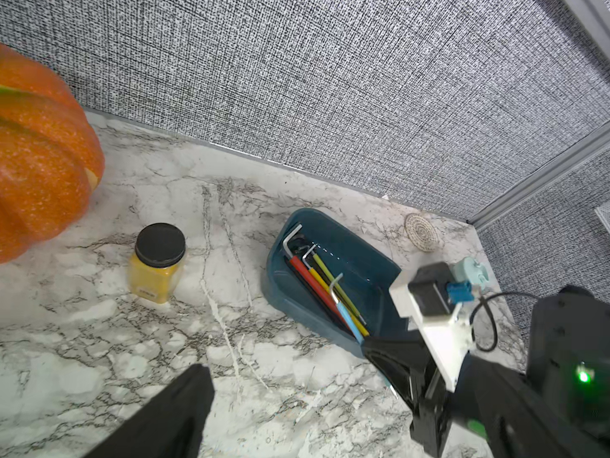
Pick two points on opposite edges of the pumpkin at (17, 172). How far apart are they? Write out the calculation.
Actual size ≈ 18.4 cm
Opposite edges: (17, 52), (17, 256)
Apparent size = 256 − 52 = 204 px
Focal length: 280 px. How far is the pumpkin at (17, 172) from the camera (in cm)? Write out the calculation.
Distance = focal length × actual size / apparent size = 280 × 18.4 / 204 = 25.3 cm
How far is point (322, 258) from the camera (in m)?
0.499
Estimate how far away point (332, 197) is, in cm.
60.0
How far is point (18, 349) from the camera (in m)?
0.265
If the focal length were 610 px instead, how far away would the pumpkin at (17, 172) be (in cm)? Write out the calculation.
Distance = focal length × actual size / apparent size = 610 × 18.4 / 204 = 55.0 cm
